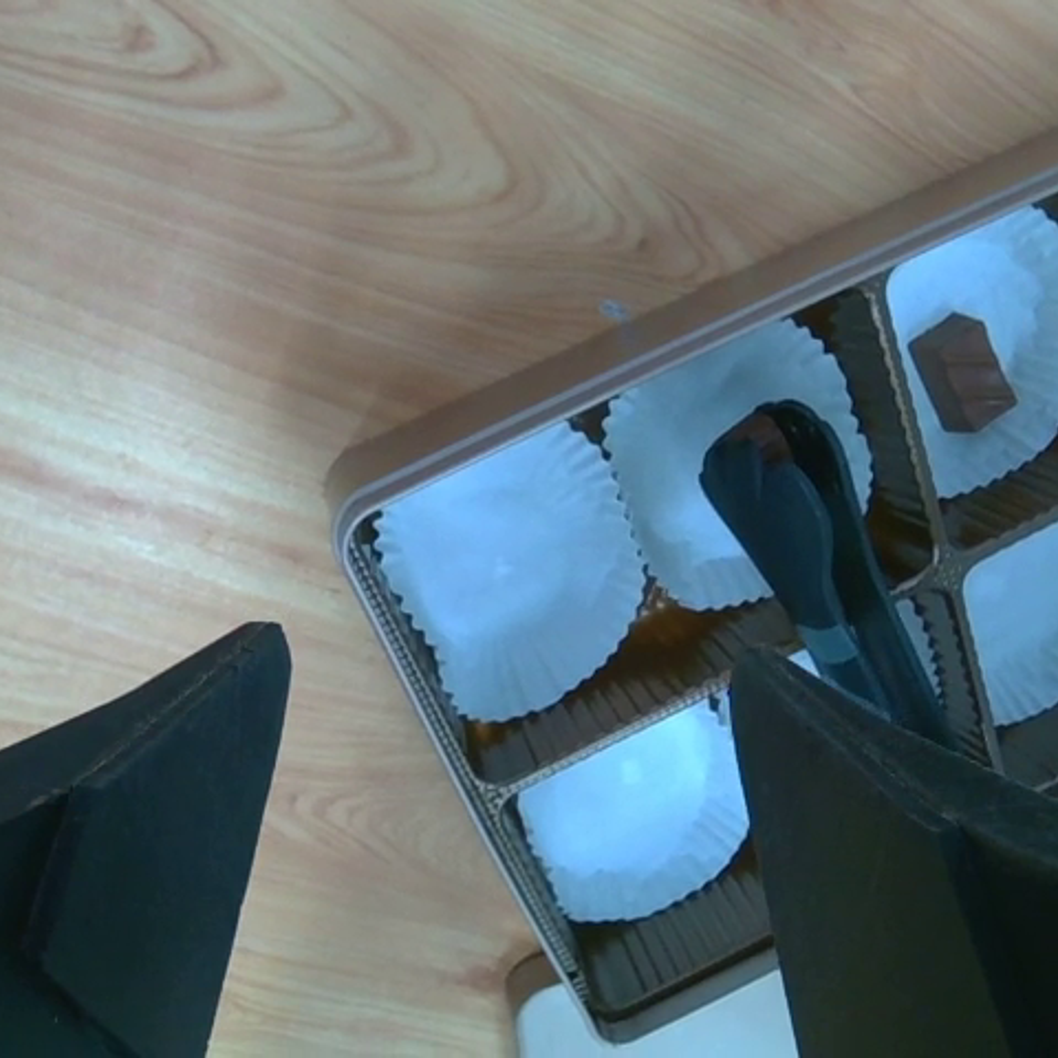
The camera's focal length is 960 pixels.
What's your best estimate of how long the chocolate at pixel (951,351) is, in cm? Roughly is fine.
Roughly 4 cm at its longest.
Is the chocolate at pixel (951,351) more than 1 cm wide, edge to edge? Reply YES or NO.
YES.
